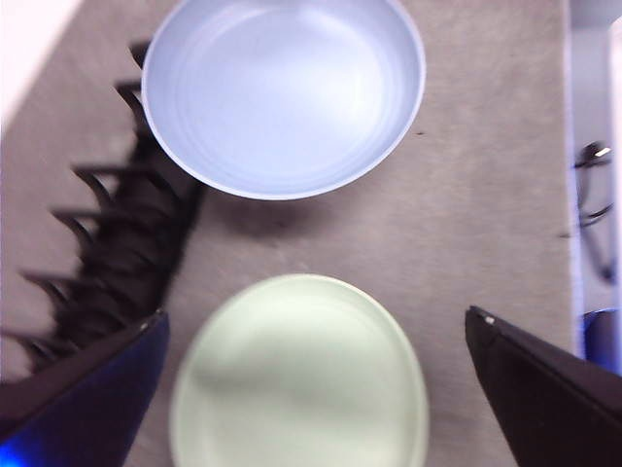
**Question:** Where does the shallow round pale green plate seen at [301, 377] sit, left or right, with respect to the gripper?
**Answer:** Pretty sure it's left.

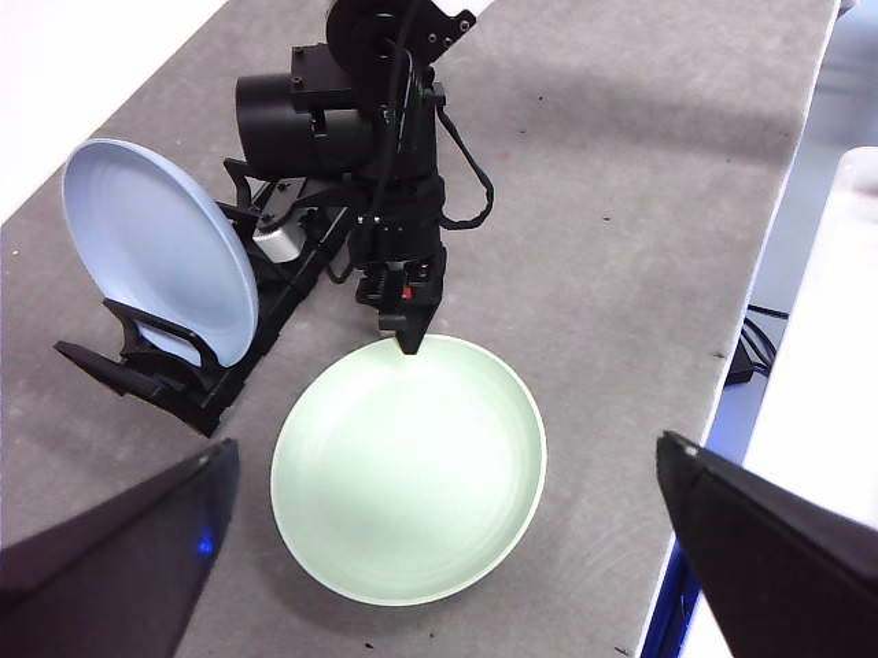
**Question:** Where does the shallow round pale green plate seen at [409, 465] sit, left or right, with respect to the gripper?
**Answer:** Pretty sure it's left.

